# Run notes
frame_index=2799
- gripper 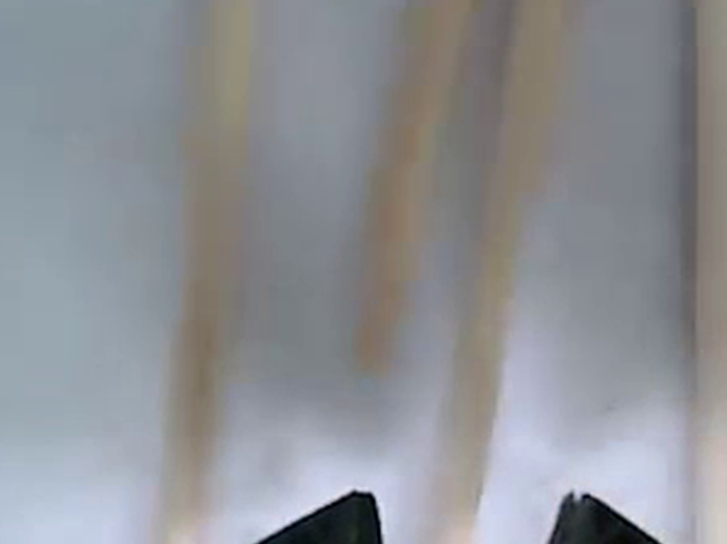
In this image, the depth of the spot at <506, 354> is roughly 14.1 cm.
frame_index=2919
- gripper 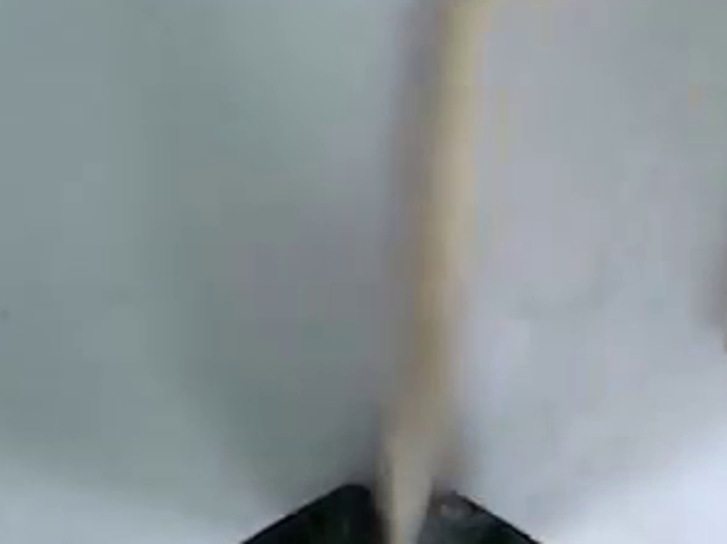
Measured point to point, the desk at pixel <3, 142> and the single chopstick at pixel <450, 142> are 5.0 cm apart.
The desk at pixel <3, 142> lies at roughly 12.9 cm from the camera.
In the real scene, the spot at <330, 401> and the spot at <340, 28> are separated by 4.6 cm, point to point.
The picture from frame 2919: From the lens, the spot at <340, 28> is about 12.1 cm away.
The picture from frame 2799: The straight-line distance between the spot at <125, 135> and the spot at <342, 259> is 2.9 cm.
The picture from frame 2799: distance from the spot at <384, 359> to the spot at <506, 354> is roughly 1.6 cm
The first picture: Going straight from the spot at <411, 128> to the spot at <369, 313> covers 2.4 cm.
